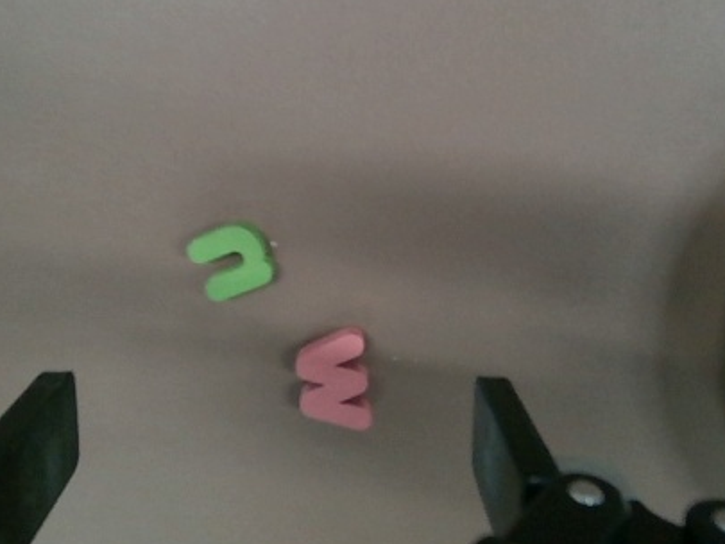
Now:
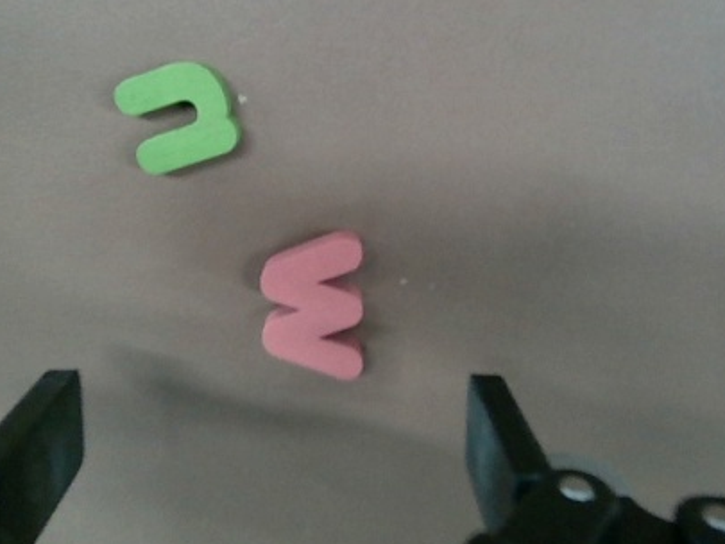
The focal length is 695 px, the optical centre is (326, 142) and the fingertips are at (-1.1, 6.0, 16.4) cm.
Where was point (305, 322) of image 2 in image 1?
[329, 393]
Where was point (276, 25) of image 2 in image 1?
[297, 191]
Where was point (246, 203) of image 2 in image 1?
[281, 313]
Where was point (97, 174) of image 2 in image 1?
[178, 302]
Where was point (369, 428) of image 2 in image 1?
[381, 462]
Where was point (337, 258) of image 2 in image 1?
[347, 348]
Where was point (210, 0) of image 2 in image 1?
[248, 177]
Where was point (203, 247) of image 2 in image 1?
[253, 347]
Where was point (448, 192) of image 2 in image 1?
[421, 294]
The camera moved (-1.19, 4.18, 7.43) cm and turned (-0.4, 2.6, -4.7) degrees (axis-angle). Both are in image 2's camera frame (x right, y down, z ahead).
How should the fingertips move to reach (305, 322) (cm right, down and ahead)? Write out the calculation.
In image 1: (329, 393)
Lens distortion: small
With the camera's turn undone = (329, 393) rotated by (0.4, -2.6, 4.7) degrees = (277, 386)
Shift in y = 386 − 322 = 64 px
Pixels from centre = 386 − 142 = 244 px
Depth = (focal length × move down − pixels from centre × move ahead) ÷ shift = (695 × 4.18 − 244 × 7.43) ÷ 64 = (2905.1 − 1812.92) ÷ 64 = 1092.18 ÷ 64 = 17.1 cm
Right of the camera = (x − centre x) × depth ÷ focal length = (305 − 326) × 17.1 ÷ 695 = -0.5 cm
Down from the camera = (y − centre y) × depth ÷ focal length = (322 − 142) × 17.1 ÷ 695 = 4.4 cm
Offset = (right, down, depth) − fingertips = (-0.5, 4.4, 17.1) − (-1.1, 6.0, 16.4) = (0.6, -1.6, 0.7) cm
Between the fingers? maybe
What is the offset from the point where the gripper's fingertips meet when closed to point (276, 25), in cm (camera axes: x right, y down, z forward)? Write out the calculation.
In image 1: (297, 191)
Lens distortion: small
With the camera's turn undone = (297, 191) rotated by (0.4, -2.6, 4.7) degrees = (262, 182)
Shift in y = 182 − 25 = 157 px
Pixels from centre = 182 − 142 = 40 px
Depth = (focal length × move down − pixels from centre × move ahead) ÷ shift = (695 × 4.18 − 40 × 7.43) ÷ 157 = (2905.1 − 297.2) ÷ 157 = 2607.9 ÷ 157 = 16.6 cm
Right of the camera = (x − centre x) × depth ÷ focal length = (276 − 326) × 16.6 ÷ 695 = -1.2 cm
Down from the camera = (y − centre y) × depth ÷ focal length = (25 − 142) × 16.6 ÷ 695 = -2.8 cm
Offset = (right, down, depth) − fingertips = (-1.2, -2.8, 16.6) − (-1.1, 6.0, 16.4) = (-0.1, -8.8, 0.2) cm
Between the fingers? no
